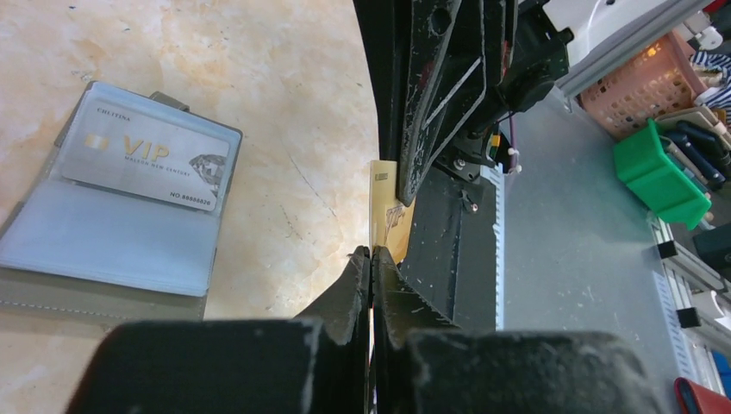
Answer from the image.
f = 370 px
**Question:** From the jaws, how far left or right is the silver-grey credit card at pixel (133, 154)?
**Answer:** 15.2 centimeters to the left

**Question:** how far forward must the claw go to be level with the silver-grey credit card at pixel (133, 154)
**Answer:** 9.5 centimeters

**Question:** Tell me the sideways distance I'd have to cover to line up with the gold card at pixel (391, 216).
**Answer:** 0.9 centimeters to the right

